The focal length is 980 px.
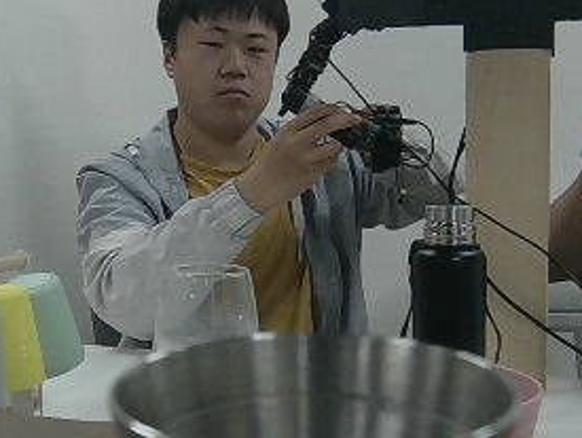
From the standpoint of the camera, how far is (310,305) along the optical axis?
1.486 m

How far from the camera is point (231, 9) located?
134.2cm

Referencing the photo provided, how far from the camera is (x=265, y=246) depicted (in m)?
1.430

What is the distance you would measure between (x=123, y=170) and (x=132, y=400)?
1.192 metres

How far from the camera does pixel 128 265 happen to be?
1.289m

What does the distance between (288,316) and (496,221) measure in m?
0.416

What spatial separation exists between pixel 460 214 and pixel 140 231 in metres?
0.534

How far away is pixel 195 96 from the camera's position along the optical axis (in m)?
1.396

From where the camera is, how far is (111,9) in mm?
2613

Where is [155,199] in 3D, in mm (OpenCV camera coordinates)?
(-198, -28, 1429)

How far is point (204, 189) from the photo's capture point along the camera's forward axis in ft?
4.777

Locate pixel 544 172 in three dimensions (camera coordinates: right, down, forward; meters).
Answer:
(0.293, -0.054, 1.161)

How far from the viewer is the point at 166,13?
1395mm

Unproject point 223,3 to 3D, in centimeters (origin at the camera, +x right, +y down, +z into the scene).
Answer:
(-9.3, -29.6, 134.2)

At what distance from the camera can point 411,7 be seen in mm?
1170
